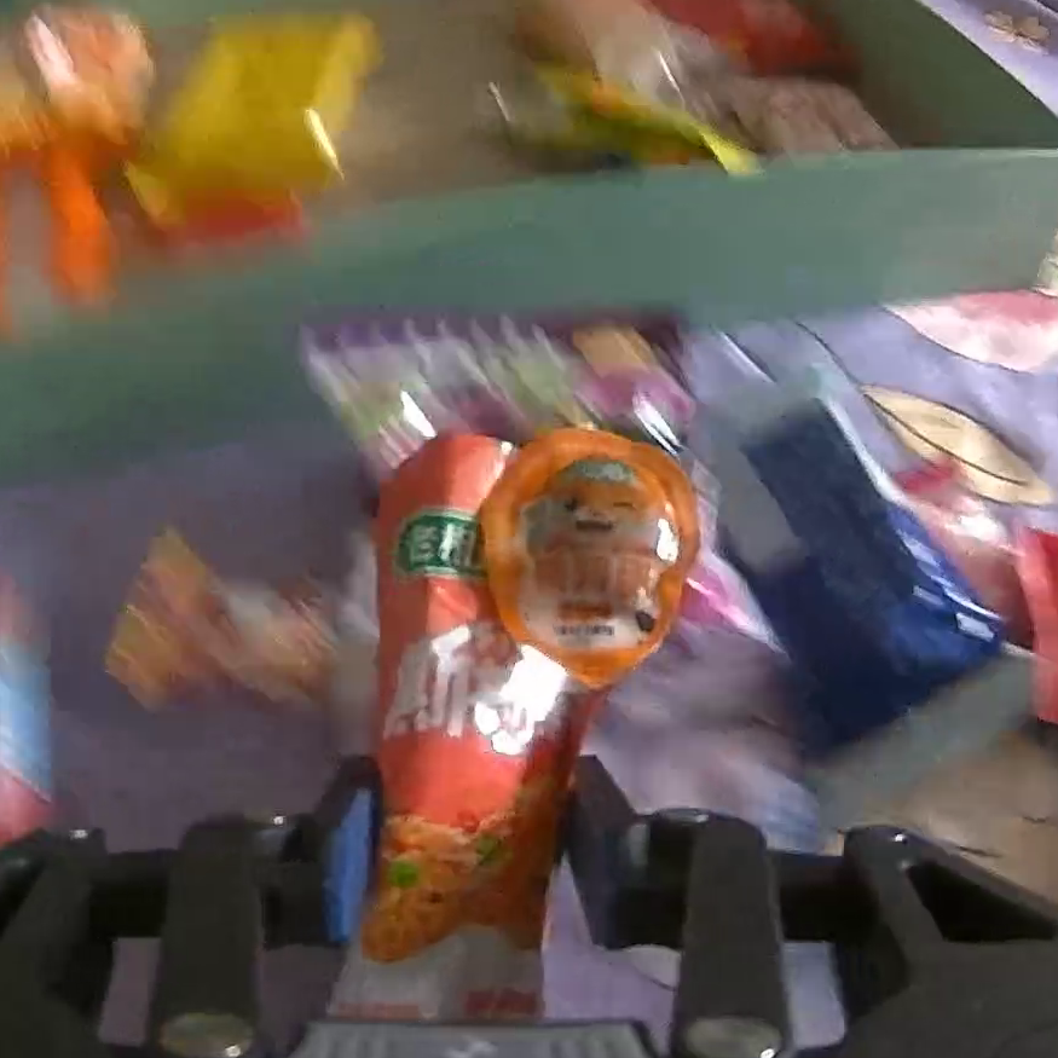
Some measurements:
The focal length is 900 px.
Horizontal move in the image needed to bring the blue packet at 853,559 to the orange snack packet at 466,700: left.
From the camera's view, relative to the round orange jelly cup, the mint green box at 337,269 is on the left.
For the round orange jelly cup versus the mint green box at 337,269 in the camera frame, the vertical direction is down.
